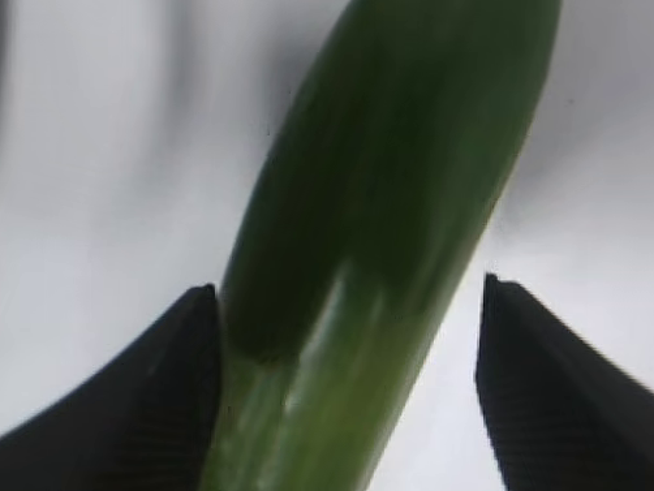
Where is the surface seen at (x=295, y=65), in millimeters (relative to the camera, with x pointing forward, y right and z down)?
(148, -8, -42)

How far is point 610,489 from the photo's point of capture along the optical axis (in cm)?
6.8

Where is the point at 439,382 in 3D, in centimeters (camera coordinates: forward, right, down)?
(17.2, 3.0, 3.6)

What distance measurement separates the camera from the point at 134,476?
8.0cm

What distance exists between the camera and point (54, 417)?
0.080m

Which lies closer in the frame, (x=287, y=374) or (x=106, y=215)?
(x=287, y=374)

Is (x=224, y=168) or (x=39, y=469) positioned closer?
(x=39, y=469)

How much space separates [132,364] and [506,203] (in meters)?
0.095

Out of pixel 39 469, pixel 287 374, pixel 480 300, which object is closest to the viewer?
pixel 39 469

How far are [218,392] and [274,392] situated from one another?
1.1cm

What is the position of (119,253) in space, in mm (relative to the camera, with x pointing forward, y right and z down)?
(178, -56, 2)

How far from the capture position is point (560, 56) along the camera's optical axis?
0.136 metres

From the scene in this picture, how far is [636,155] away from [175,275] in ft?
0.392

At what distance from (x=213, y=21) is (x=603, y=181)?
0.098 m

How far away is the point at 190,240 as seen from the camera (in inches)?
6.76

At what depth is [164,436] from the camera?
0.304 ft

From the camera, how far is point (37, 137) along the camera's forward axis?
0.170 meters

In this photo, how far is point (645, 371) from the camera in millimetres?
158

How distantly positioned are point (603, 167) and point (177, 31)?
0.104 metres

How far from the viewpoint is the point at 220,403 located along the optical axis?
0.410 feet

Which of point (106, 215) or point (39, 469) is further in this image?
point (106, 215)

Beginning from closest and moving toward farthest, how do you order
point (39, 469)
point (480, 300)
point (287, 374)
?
point (39, 469), point (287, 374), point (480, 300)

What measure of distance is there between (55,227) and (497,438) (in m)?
0.129
